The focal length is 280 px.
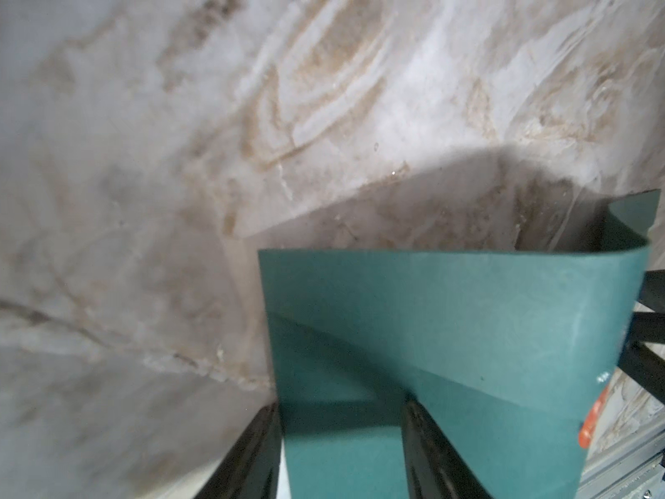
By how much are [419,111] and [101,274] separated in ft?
0.31

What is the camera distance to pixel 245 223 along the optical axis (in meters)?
0.08

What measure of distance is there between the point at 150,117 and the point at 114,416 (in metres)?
0.07

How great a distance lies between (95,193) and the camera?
65mm

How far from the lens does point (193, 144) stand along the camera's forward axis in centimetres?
6.9

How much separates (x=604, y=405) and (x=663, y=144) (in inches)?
6.04

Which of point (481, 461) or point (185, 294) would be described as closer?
point (185, 294)

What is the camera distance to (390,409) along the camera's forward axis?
10.1cm

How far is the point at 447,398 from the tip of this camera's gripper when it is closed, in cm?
4.2

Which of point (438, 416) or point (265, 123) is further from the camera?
point (438, 416)

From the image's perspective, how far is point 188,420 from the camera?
85mm

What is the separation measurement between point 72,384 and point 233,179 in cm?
6.4

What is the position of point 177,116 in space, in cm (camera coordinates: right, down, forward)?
(-3.6, -2.9, 6.7)

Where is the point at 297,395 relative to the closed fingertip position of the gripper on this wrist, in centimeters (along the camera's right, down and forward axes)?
(-1.5, -0.7, 0.0)

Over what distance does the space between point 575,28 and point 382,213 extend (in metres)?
0.09

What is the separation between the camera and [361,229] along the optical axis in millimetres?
89

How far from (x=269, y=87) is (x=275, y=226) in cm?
3.3

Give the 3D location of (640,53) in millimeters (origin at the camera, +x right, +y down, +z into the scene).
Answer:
(123, -73, 109)

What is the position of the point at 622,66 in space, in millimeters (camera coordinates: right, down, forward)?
(114, -67, 108)

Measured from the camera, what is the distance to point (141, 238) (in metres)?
0.07

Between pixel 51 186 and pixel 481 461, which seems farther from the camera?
pixel 481 461

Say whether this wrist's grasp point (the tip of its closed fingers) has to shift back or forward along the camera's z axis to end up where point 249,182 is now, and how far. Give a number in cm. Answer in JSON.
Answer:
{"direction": "back", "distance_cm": 1.9}

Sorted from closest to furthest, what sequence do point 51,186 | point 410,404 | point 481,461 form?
1. point 51,186
2. point 410,404
3. point 481,461

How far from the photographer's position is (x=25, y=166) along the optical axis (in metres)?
0.06

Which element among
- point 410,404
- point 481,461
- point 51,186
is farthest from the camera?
point 481,461

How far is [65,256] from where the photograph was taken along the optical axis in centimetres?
6.6

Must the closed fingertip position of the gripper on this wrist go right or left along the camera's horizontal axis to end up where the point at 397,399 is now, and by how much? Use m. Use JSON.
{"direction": "right", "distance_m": 0.020}
